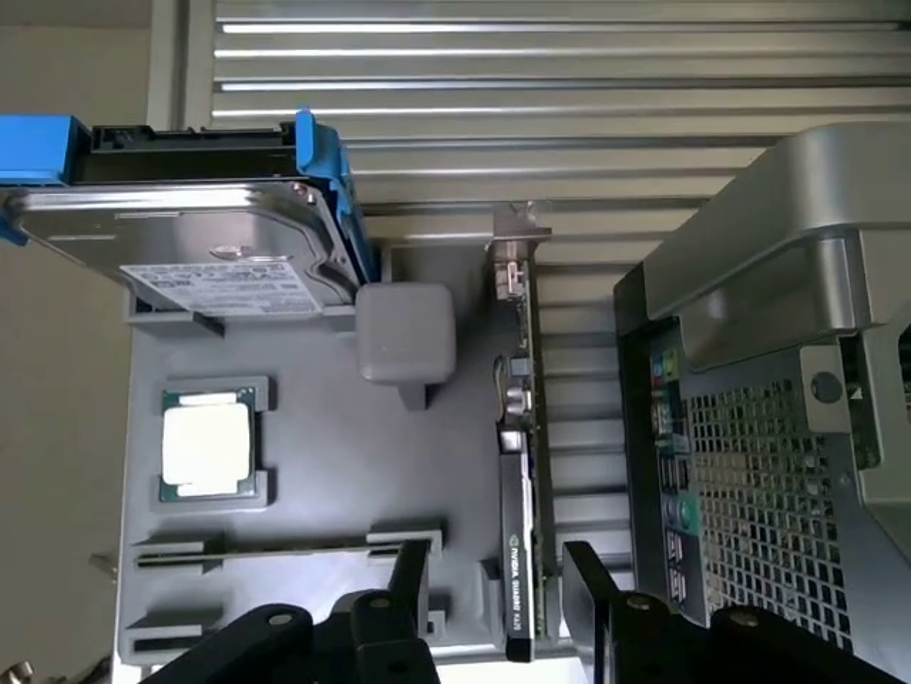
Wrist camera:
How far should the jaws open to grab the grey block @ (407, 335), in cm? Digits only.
2.8
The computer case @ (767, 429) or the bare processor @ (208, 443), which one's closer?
computer case
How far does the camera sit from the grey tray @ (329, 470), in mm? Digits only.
287
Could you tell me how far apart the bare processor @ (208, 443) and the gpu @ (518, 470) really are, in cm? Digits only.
15.5
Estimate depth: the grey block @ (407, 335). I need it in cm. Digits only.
15.9
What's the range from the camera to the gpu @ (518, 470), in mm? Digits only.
218
